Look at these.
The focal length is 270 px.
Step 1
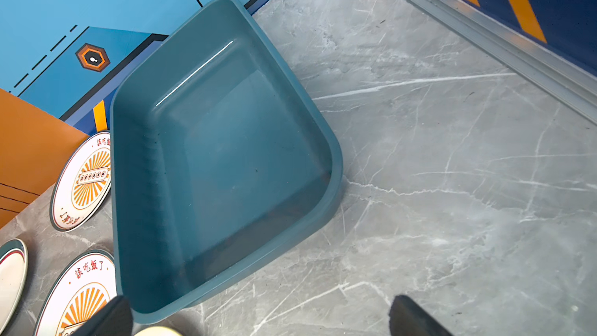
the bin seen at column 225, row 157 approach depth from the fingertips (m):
0.249
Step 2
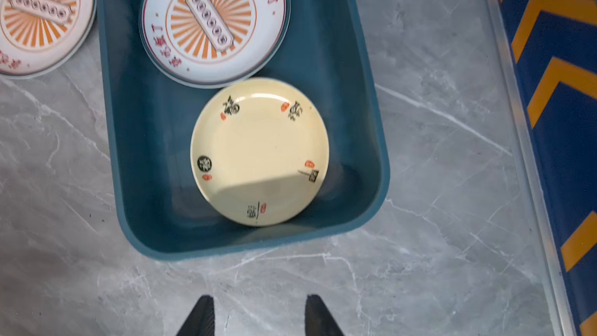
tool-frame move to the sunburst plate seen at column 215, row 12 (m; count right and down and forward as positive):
-0.048, -0.089, 0.292
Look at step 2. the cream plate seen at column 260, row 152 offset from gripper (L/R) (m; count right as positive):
0.005
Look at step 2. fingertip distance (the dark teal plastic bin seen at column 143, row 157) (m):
0.232
